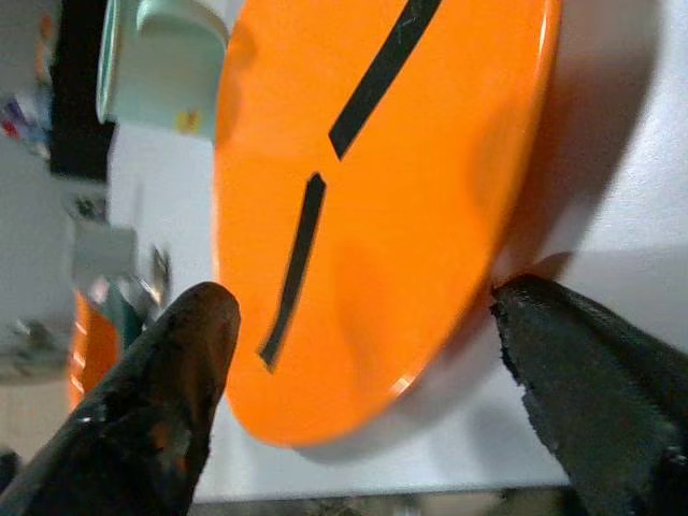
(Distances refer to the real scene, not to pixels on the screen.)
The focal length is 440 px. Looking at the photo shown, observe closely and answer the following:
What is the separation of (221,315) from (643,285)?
0.08 m

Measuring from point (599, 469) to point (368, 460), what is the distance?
7.9 centimetres

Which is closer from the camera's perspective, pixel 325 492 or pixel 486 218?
pixel 486 218

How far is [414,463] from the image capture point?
11.8cm

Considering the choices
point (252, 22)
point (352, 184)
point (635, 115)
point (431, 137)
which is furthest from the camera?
point (252, 22)

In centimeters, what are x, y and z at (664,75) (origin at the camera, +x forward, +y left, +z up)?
(7.8, -5.8, 3.2)

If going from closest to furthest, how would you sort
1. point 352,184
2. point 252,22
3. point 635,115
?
point 635,115
point 352,184
point 252,22

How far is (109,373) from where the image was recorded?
0.07 metres

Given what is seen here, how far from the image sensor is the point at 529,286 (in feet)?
0.28

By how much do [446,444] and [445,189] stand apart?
64 millimetres

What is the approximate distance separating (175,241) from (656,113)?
1.219ft

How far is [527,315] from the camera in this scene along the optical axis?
83 mm

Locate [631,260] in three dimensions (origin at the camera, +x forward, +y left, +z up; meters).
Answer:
(0.082, -0.055, -0.001)

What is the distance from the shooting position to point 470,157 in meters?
0.10

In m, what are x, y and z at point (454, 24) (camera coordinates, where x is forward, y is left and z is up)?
(0.108, -0.028, 0.058)

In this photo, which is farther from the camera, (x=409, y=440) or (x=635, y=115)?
(x=409, y=440)

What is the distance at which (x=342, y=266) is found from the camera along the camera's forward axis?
0.14 m

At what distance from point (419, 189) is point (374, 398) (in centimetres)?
5.8

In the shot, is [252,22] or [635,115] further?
[252,22]

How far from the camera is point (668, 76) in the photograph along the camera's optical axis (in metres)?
0.08

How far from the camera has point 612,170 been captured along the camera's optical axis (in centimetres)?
8.3

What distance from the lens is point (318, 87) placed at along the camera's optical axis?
0.587ft

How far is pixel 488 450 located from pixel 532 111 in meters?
0.07
